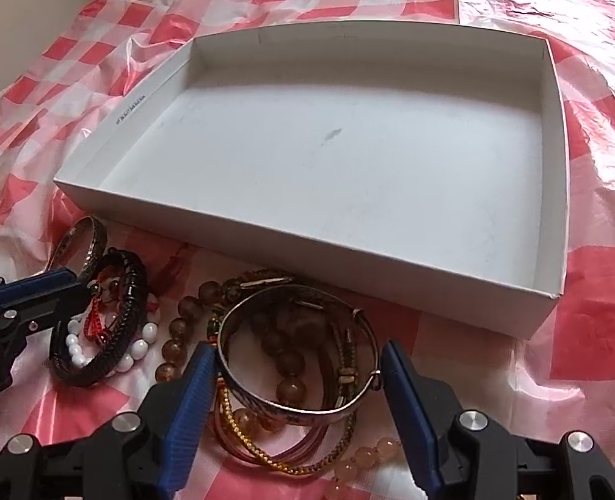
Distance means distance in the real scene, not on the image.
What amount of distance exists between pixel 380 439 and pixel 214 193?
155 mm

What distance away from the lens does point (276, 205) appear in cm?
19.1

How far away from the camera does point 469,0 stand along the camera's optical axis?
303mm

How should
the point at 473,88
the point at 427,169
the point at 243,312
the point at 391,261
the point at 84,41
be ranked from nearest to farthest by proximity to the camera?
the point at 391,261, the point at 243,312, the point at 427,169, the point at 473,88, the point at 84,41

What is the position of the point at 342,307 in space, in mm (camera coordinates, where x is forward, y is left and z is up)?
(146, -14, -23)

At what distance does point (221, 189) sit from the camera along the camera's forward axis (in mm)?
208

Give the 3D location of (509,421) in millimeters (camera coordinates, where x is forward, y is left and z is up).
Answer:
(109, -72, -60)

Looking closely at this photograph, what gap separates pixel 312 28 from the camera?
0.242m

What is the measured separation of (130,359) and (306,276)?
0.296ft

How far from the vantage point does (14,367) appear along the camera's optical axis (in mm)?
158

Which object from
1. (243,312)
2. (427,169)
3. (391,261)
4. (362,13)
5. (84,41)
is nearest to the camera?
(391,261)

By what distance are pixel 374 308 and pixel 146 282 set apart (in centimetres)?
11.2

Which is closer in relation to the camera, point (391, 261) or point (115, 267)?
point (391, 261)

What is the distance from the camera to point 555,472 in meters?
0.058

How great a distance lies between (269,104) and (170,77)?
0.108m

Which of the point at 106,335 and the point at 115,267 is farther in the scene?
the point at 115,267

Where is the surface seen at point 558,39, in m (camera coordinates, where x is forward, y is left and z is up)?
(0.211, -0.198, 0.166)

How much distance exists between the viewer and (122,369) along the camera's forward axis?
6.00 inches

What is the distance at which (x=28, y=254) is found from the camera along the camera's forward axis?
0.717ft

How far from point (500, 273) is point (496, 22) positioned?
27.0 centimetres

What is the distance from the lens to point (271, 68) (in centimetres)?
27.5

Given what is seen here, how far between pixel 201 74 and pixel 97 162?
128 mm
